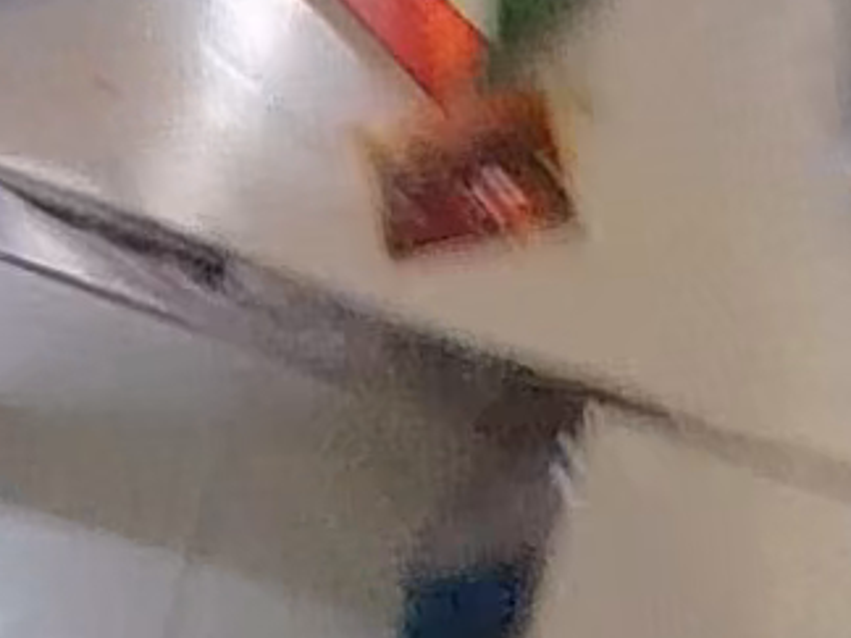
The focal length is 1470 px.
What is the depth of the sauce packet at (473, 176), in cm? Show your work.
Opposite edges: (375, 198), (565, 160)
Physical size ~ 8.5 cm
Size in the image = sqrt((565 - 375)**2 + (198 - 160)**2) = 194 px
Depth = focal length * physical size / size in the image = 1470 * 8.5 / 194 = 64.4 cm
